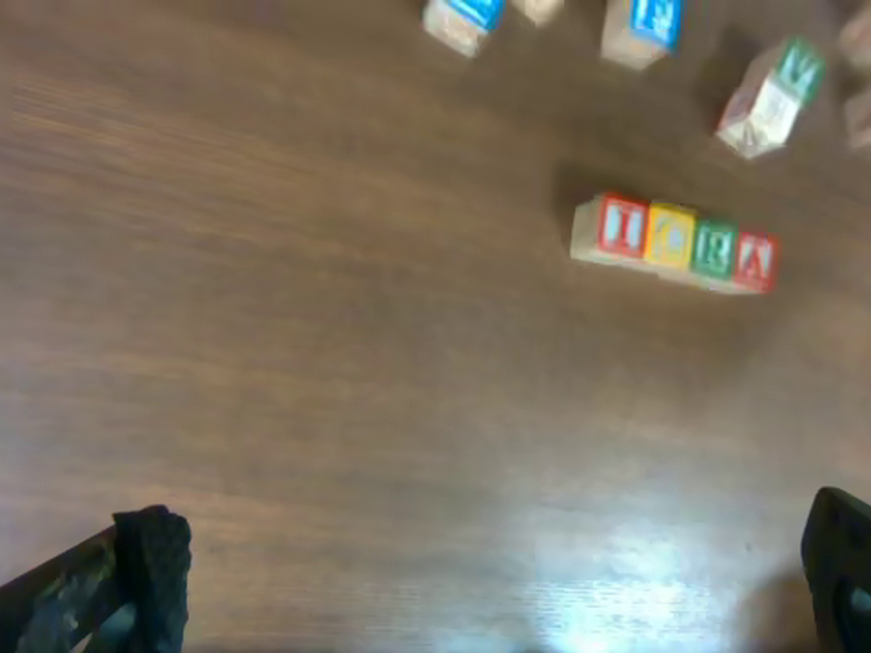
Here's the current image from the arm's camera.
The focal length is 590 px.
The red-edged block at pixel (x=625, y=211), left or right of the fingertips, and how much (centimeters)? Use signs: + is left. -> -8.0
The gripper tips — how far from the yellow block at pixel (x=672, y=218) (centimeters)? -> 27.4
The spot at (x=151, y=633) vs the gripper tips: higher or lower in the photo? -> Lower
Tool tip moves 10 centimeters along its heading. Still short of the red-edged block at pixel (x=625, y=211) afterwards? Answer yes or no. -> Yes
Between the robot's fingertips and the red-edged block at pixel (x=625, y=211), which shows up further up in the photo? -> The red-edged block at pixel (x=625, y=211)
